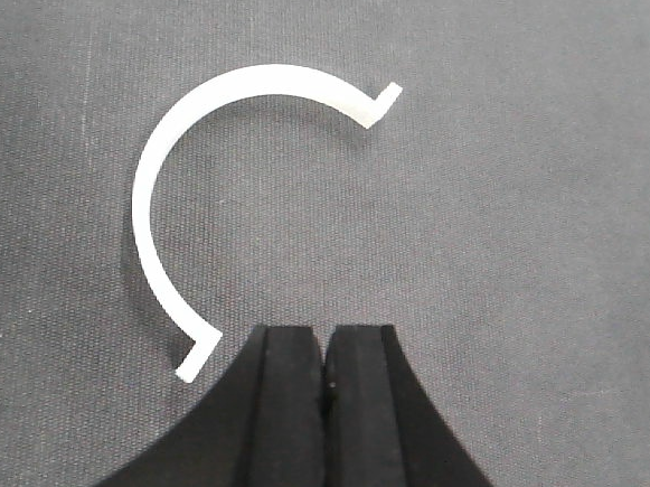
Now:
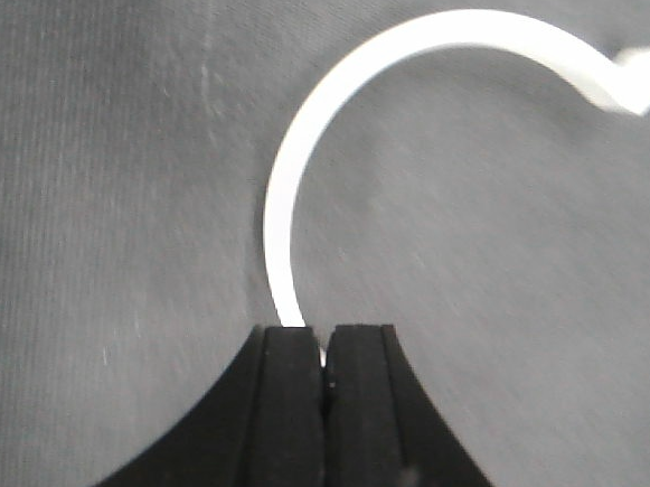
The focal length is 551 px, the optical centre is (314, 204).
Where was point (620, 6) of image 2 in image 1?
[363, 67]
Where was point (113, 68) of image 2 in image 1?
[13, 119]
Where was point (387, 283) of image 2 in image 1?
[234, 258]
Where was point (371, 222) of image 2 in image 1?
[217, 213]
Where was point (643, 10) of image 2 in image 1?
[379, 69]
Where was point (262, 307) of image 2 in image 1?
[135, 286]
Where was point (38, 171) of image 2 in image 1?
out of view
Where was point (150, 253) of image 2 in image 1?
[40, 251]
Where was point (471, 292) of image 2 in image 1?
[299, 259]
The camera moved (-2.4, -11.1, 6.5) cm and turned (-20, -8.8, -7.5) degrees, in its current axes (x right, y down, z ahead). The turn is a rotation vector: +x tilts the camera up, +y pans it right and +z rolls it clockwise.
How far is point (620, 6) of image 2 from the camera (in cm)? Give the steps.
In image 1: (363, 67)
Lens distortion: small
Corrected for the turn = (363, 67) rotated by (20, 8.8, 7.5) degrees = (503, -160)
Parallax in y = -160 - 6 = -166 px
Pixels from centre = -160 - 204 = -364 px
Depth = (focal length × move down - pixels from centre × move ahead) / parallax = (551 × (-11.1) - (-364) × 6.5) / (-166) = (-6116.1 - (-2366)) / (-166) = -3750.1 / (-166) = 22.6 cm
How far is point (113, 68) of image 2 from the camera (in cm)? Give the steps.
In image 1: (13, 119)
Lens distortion: small
Corrected for the turn = (13, 119) rotated by (20, 8.8, 7.5) degrees = (111, -122)
Parallax in y = -122 - 68 = -190 px
Pixels from centre = -122 - 204 = -326 px
Depth = (focal length × move down - pixels from centre × move ahead) / parallax = (551 × (-11.1) - (-326) × 6.5) / (-190) = (-6116.1 - (-2119)) / (-190) = -3997.1 / (-190) = 21.0 cm
